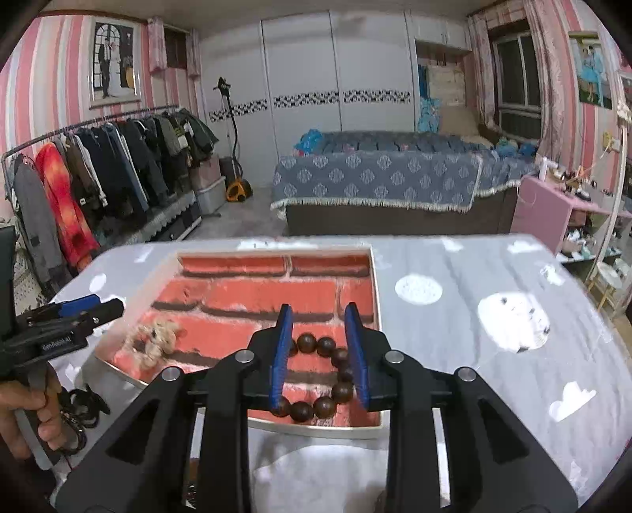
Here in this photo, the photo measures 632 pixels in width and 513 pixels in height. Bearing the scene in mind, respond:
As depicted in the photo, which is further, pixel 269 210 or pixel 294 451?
pixel 269 210

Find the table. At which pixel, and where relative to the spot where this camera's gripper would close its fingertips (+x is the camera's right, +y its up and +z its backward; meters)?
(473, 355), offset (0.156, -0.067, -0.060)

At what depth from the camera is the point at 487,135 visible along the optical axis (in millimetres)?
2290

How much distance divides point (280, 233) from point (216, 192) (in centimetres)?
128.1

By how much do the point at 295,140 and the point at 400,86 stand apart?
164.5 cm

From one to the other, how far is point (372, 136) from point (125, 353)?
10.488 feet

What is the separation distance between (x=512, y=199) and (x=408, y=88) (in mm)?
2223

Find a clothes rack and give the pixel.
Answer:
(98, 165)

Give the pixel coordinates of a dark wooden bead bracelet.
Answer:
(316,344)

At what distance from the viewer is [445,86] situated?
2472 millimetres

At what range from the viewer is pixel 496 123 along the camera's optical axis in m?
2.20

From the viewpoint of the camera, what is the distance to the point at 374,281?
0.27 meters

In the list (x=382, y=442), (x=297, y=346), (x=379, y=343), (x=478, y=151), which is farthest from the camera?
(x=478, y=151)

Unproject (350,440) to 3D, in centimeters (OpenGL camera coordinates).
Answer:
(2.7, -14.9, -14.8)

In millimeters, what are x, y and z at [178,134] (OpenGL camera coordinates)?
(-1236, 1053, -1771)

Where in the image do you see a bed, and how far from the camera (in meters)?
(374,178), 1.315 meters

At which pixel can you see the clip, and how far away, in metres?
(158,335), 0.224 metres

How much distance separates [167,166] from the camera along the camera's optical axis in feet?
5.74

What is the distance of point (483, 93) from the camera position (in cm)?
203.0

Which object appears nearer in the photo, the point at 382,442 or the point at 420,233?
the point at 382,442

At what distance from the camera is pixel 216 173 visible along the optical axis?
2804 mm

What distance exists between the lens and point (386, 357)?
7.3 centimetres
